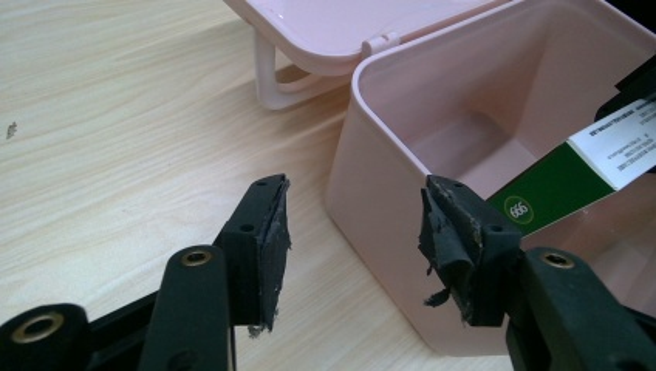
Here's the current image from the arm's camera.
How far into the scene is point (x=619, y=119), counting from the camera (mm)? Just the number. 153
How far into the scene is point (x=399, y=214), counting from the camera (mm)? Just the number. 170
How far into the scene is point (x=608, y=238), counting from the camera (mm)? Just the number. 274
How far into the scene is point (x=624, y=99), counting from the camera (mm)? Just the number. 176
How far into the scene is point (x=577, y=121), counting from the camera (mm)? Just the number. 271
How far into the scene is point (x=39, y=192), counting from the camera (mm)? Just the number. 236
